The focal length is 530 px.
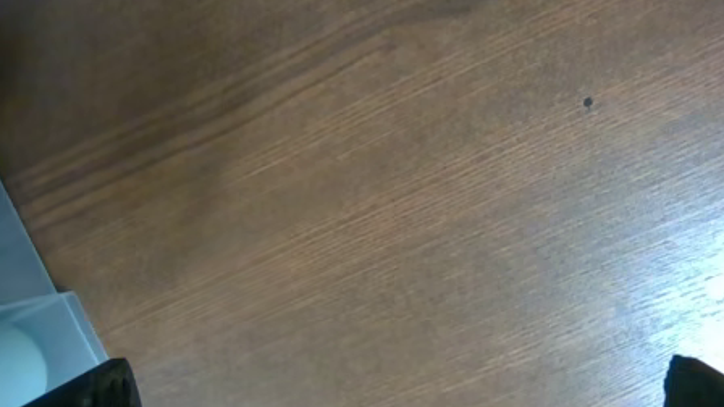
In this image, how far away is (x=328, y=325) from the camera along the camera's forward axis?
29.3cm

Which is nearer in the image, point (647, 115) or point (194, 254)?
point (647, 115)

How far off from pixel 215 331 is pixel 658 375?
24.3cm

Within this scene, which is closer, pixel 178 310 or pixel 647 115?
pixel 647 115

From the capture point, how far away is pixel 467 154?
275 millimetres

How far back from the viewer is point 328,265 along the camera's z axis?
0.290 metres

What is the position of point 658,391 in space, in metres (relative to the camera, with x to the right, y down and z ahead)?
(0.159, 0.101, 0.271)

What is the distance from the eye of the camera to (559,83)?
26.6 cm

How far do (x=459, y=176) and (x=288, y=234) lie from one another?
0.099 meters

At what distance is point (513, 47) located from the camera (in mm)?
268

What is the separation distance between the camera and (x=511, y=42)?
0.879ft

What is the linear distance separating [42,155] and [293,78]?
153mm

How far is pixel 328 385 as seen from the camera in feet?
0.970

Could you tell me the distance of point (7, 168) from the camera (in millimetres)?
311

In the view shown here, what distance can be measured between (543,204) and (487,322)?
0.070 m

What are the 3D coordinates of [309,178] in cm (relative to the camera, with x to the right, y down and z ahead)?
(-2.8, -1.4, 28.8)

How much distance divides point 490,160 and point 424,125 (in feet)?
0.130

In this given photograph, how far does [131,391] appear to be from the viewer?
0.099 meters

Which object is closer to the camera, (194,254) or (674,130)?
(674,130)

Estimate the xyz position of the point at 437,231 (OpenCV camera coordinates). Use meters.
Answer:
(0.041, 0.015, 0.281)

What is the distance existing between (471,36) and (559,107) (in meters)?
0.059
